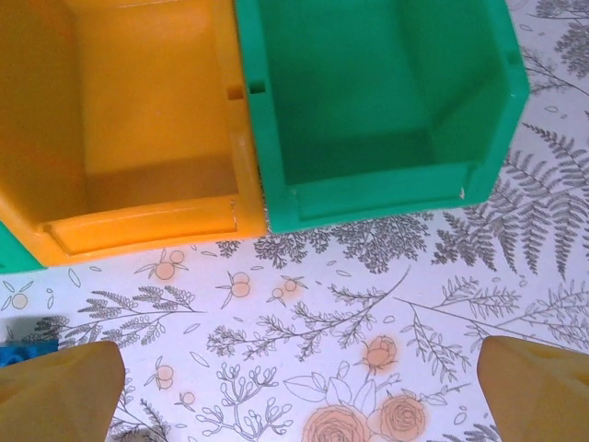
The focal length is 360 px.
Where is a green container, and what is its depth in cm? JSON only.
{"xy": [387, 103], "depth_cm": 23.1}
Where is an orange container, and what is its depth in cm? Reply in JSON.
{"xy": [127, 156], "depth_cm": 22.3}
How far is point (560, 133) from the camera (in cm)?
23.4
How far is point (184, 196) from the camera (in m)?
0.221
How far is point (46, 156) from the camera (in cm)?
18.6
